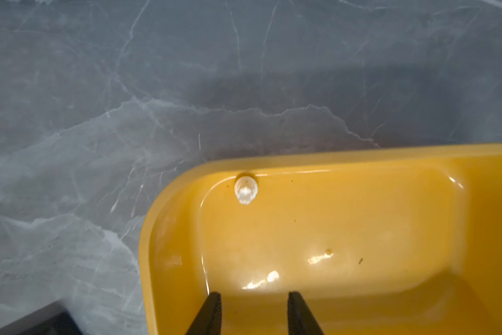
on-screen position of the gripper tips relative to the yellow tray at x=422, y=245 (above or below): below
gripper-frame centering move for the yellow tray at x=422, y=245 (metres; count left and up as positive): -0.143, -0.044
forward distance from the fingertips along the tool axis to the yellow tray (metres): 0.078
